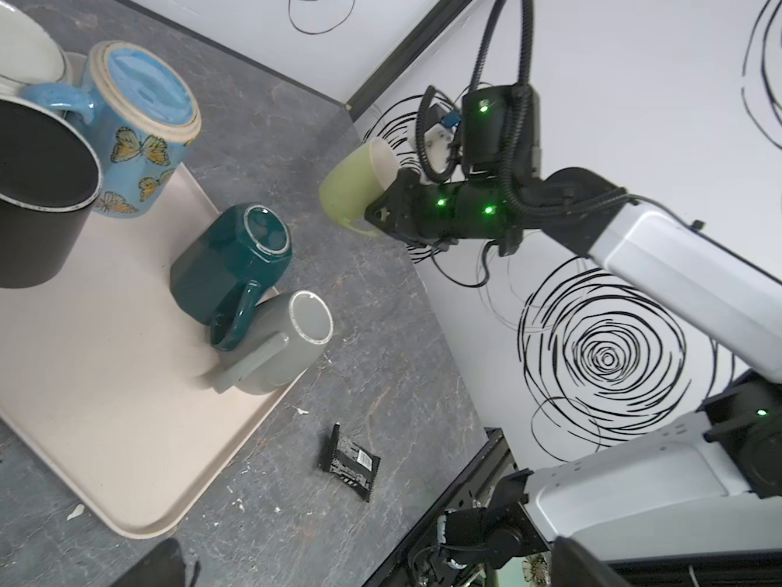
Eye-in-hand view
Work out the camera-relative left/right, up/down and forward/back move that takes the beige rectangular tray at 83,356 to the spot where the glossy grey ceramic mug at 289,331 is. Use inches. Positive means left and up and forward. -> (-6.1, 0.7, 1.5)
Relative to the butterfly mug at 130,104, tell me if the glossy grey ceramic mug at 289,331 is right or left in the image. -> right
which way sideways does the teal mug at 223,273 need to go in the picture to line up with the gripper? -> right
